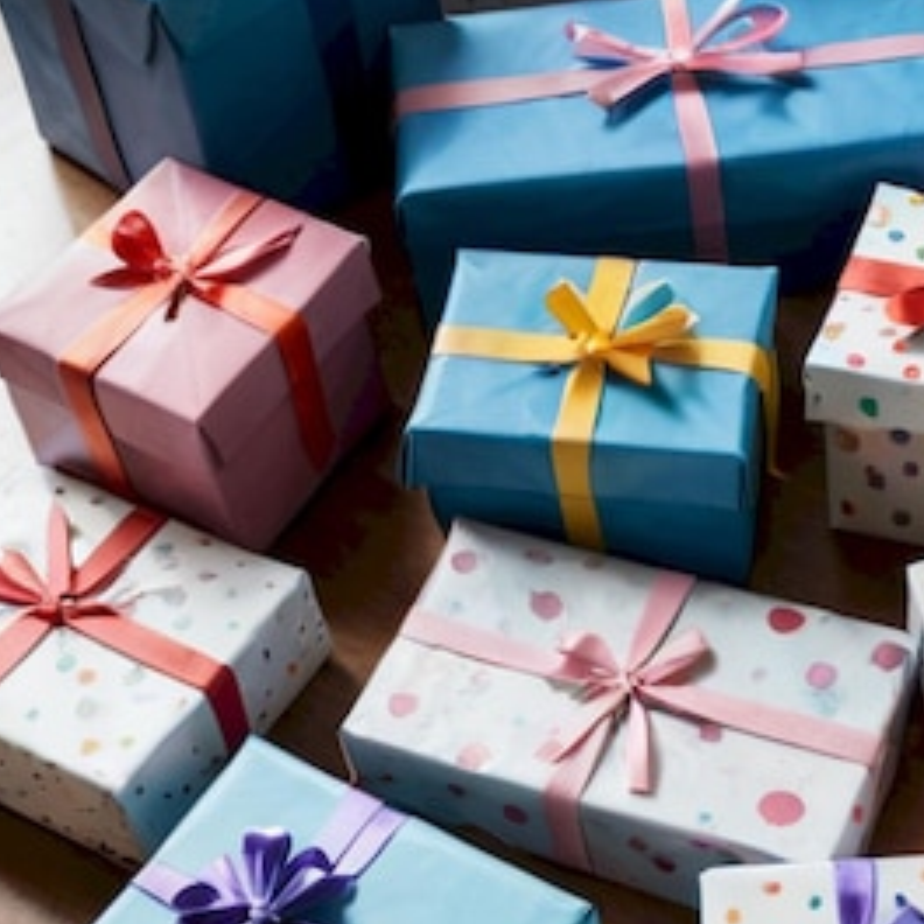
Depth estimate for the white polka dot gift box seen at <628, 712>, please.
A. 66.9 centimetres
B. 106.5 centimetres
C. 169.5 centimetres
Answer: C
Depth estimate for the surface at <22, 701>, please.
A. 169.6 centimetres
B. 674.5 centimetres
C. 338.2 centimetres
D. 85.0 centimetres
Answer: A
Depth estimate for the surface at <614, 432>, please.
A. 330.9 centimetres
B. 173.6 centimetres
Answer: B
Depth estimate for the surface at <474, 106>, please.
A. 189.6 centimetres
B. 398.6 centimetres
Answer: A
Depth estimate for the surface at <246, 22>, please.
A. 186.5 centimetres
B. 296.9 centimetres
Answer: A
